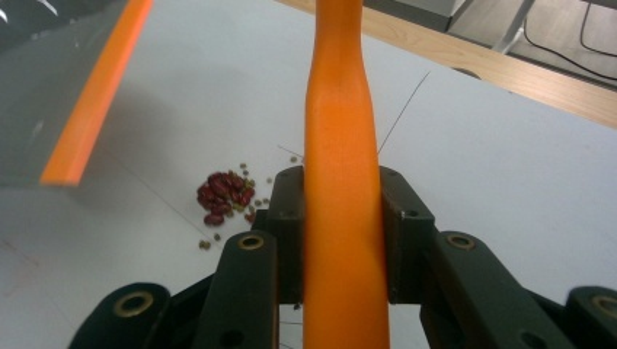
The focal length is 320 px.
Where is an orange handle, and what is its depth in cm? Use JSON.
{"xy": [345, 293], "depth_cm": 7.8}
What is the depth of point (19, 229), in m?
0.230
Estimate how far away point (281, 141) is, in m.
0.281
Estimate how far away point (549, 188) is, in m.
0.252
